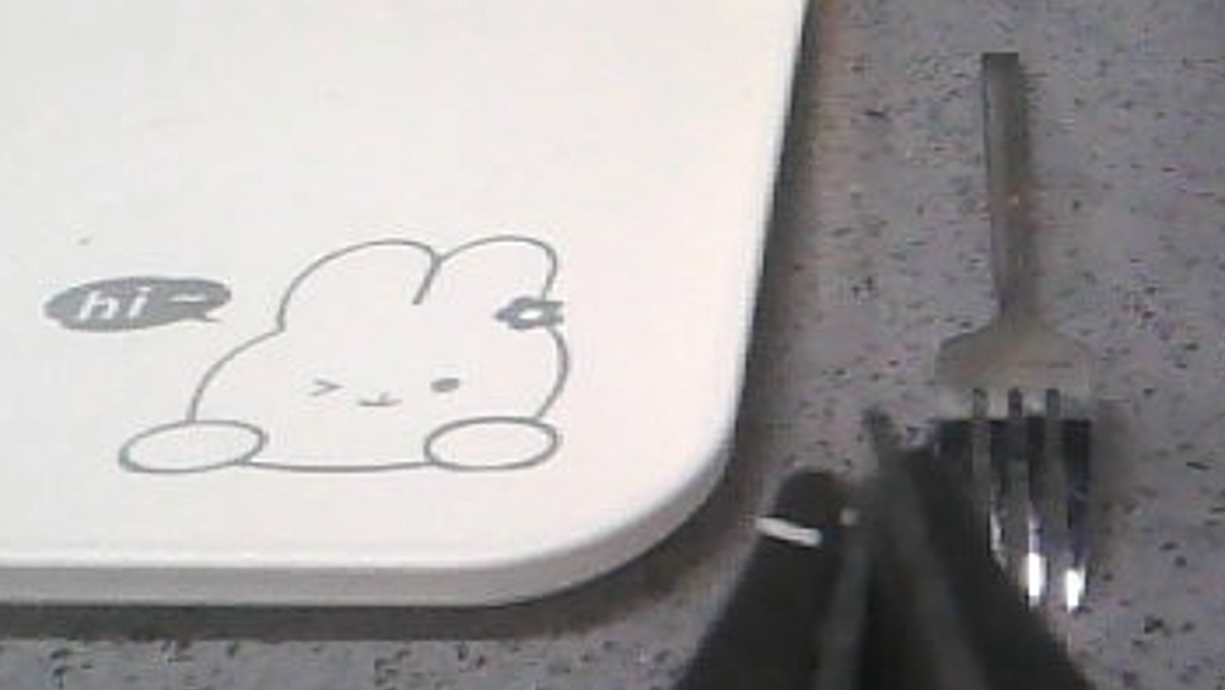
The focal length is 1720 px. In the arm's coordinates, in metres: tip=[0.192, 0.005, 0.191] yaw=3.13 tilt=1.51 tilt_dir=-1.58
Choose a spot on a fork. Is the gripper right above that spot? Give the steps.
Fork: pixel (1016, 306)
Going straight down, the gripper lands: below the picture
Offset right in the picture ≈ 0.022 m
Offset up in the picture ≈ 0.159 m
Picture right, in the arm's axes = (cos(yaw), sin(yaw)) = (cos(3.13), sin(3.13)) = (-1.000, 0.012)
Picture up, in the arm's axes = (-sin(yaw), cos(yaw)) = (-0.012, -1.000)
Move = offset right · picture right + offset up · picture up = 0.022 · (-1.000, 0.012) + 0.159 · (-0.012, -1.000) = (-0.024, -0.159) m
Goal = tip + move = (0.192, 0.005) + (-0.024, -0.159) = (0.168, -0.154) m
Length of the move = √((-0.024)² + (-0.159)²) = 0.161 m
Lined up (within 0.02 m)? 0.161 ≥ 0.02, so no
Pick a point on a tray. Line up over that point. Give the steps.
Tray: pixel (257, 204)
Going straight down, the gripper lands: below the picture
Offset right in the picture ≈ -0.122 m
Offset up in the picture ≈ 0.207 m
Picture right, in the arm's axes = (cos(yaw), sin(yaw)) = (cos(3.13), sin(3.13)) = (-1.000, 0.012)
Picture up, in the arm's axes = (-sin(yaw), cos(yaw)) = (-0.012, -1.000)
Move = offset right · picture right + offset up · picture up = -0.122 · (-1.000, 0.012) + 0.207 · (-0.012, -1.000) = (0.120, -0.208) m
Goal = tip + move = (0.192, 0.005) + (0.120, -0.208) = (0.312, -0.203) m
Length of the move = √(0.120² + (-0.208)²) = 0.240 m
Lined up to begin with (within 0.02 m)? 0.240 ≥ 0.02, so no
